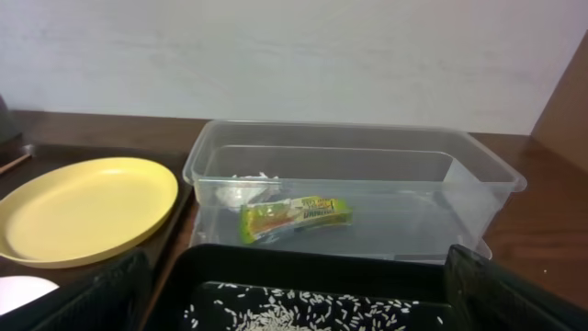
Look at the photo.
Measured from the camera, the point at <160, 63> is 55.1 centimeters away.
Looking through the camera, the point at <182, 108> is about 59.6 centimeters away.
The depth of the point at <72, 167> is 39.3 centimeters.
The photo places the point at <499, 61> at a depth of 55.6 centimeters.
Comparing the point at <86, 36> and the point at <138, 265>, the smaller distance from the camera belongs to the point at <138, 265>.
Straight-line distance, the point at <86, 36> to the point at <160, 63>: 13.0 centimeters.
The distance from the camera to the point at <342, 97> comes out to 58.8 centimeters.
